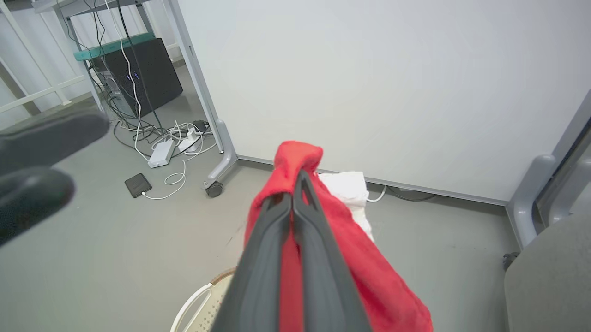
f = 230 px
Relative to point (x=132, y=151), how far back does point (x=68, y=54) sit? Approximately 0.8 m.
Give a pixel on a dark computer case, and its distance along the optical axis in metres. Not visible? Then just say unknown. (x=139, y=74), 1.6 m
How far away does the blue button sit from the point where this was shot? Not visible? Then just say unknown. unknown
